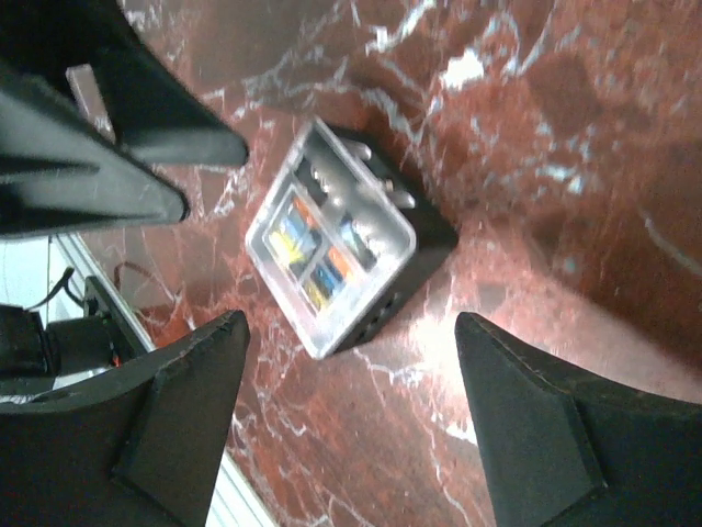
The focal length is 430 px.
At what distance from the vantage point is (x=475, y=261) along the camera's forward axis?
7.39 inches

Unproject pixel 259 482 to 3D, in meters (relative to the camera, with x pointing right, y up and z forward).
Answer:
(-0.072, -0.163, 0.324)

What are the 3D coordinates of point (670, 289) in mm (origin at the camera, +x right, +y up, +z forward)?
(105, -7, 141)

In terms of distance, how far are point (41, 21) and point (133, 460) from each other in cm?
20.5

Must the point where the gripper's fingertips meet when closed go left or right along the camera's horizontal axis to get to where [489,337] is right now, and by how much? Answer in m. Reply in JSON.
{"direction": "right", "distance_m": 0.041}

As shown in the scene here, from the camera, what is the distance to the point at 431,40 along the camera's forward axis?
0.193m

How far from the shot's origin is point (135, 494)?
7.5 cm

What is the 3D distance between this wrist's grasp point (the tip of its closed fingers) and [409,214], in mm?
55

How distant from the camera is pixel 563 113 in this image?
0.519ft

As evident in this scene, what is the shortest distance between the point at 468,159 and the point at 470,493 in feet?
0.501

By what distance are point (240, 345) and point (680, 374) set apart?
0.146 metres

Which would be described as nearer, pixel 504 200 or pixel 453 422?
pixel 504 200

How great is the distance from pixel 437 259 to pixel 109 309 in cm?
44.8

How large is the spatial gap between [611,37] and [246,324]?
0.160 meters

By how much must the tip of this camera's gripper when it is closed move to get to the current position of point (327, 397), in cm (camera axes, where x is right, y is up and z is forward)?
(-1.0, -6.2, 11.3)

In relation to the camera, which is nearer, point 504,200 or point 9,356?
point 504,200

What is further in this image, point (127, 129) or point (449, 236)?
point (127, 129)

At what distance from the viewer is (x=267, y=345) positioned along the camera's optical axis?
301 millimetres

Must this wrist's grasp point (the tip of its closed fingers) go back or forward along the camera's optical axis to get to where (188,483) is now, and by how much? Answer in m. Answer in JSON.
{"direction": "back", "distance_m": 0.052}

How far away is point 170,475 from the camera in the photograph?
0.290 feet

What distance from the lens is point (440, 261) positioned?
0.195 meters

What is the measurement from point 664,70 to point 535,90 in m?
0.041

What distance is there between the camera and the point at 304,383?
0.907 ft

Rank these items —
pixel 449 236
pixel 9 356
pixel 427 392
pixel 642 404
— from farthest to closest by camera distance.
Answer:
pixel 9 356
pixel 427 392
pixel 449 236
pixel 642 404

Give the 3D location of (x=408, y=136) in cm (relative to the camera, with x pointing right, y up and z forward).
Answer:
(2.6, 6.2, 20.6)

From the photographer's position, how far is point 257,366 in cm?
31.2

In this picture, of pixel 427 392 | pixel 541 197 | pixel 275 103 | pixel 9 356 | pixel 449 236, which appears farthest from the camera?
pixel 9 356
